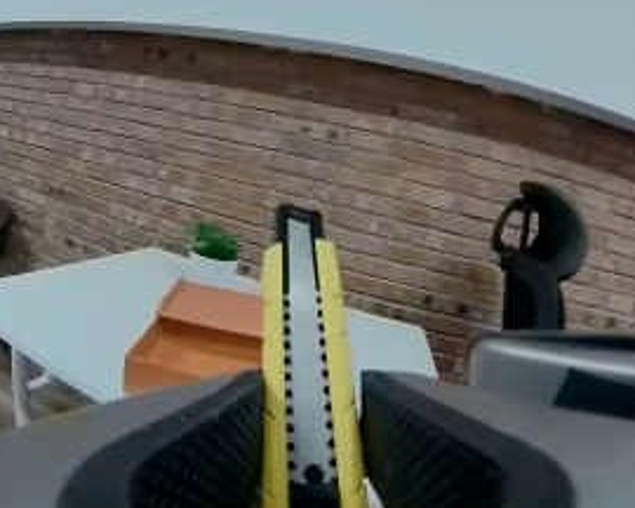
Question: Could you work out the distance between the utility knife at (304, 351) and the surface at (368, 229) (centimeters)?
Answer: 94.1 centimeters

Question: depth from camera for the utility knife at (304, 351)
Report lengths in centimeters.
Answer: About 12.3 centimeters from the camera.

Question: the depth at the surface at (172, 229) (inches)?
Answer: 45.0 inches.

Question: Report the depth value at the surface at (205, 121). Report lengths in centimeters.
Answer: Roughly 107.0 centimeters from the viewpoint.

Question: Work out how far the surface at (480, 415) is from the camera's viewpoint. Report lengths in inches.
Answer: I'd say 3.1 inches.

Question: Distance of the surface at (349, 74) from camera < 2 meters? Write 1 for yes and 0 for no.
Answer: 1

